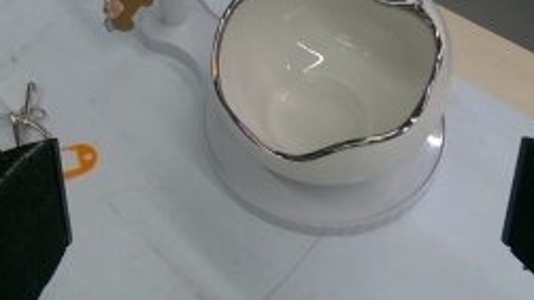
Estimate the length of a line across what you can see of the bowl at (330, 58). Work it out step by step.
Physical size: about 12.1 cm
Edges: (234, 135), (432, 3)
Size in pixels = sqrt((432 - 234)^2 + (135 - 3)^2) = 238 px
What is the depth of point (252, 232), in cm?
29.3
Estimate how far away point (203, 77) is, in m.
0.341
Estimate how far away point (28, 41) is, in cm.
38.4
